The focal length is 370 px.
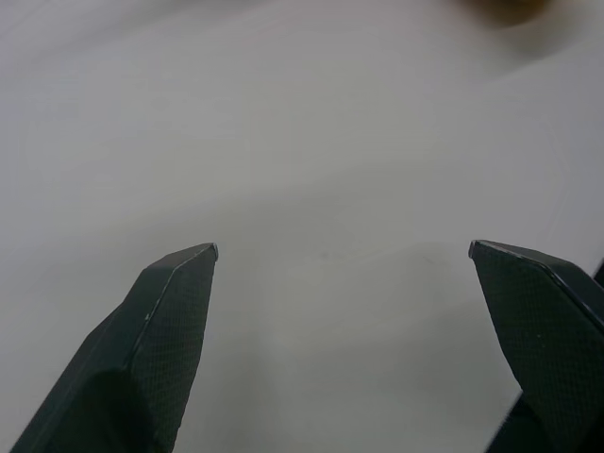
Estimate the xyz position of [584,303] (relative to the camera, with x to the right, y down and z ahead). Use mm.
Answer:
(48, 13, 62)

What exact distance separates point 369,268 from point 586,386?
0.072 meters

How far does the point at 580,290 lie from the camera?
65 millimetres

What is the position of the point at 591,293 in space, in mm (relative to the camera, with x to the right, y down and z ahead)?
(51, 12, 64)

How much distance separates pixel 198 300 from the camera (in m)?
0.086

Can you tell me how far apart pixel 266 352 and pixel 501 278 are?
0.235 feet

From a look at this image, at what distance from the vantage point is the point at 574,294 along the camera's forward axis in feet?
0.211

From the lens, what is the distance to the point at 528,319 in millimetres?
75

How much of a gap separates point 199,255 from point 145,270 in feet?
0.052

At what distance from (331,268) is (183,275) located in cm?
6.5

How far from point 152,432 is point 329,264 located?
0.268ft

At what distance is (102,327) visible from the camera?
6.3 cm

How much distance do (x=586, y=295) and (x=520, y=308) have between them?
0.015m

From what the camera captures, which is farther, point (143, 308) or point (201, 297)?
point (201, 297)

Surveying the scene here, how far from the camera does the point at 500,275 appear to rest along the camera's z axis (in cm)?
8.6

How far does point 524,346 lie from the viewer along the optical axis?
0.076 m

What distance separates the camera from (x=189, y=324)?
0.256 ft

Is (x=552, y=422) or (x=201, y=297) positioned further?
(x=201, y=297)

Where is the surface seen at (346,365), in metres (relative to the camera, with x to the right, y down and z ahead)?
(0.014, 0.042, 0.113)

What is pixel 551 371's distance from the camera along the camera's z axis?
0.221 feet
